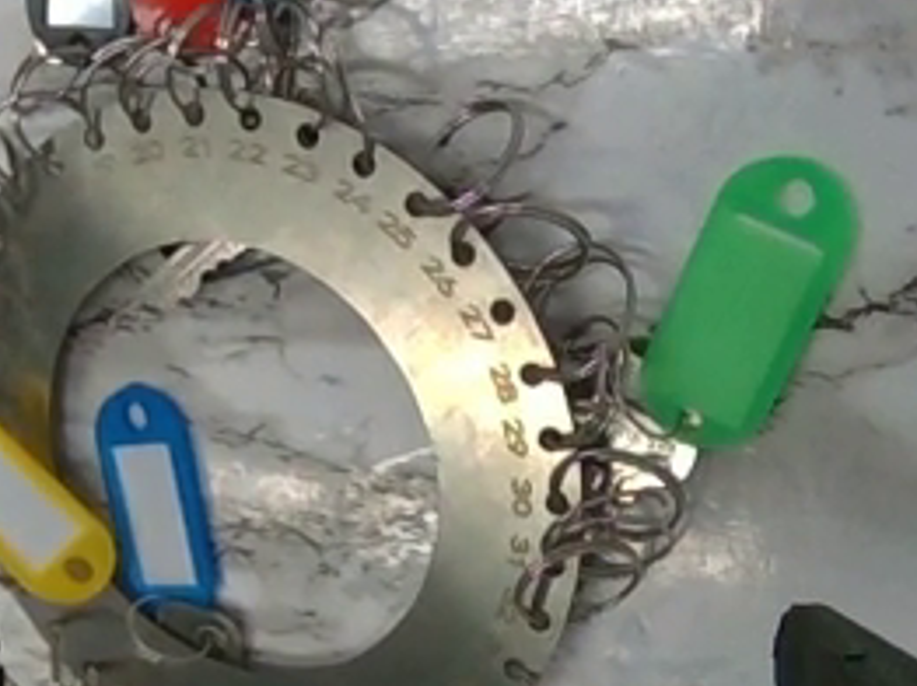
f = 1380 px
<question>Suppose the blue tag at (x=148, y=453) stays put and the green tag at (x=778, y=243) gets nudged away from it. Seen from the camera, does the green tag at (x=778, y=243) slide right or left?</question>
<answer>right</answer>
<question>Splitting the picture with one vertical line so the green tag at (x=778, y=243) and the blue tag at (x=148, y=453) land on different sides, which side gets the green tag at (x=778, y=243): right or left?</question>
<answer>right</answer>
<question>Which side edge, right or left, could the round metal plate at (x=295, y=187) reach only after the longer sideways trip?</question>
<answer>right</answer>
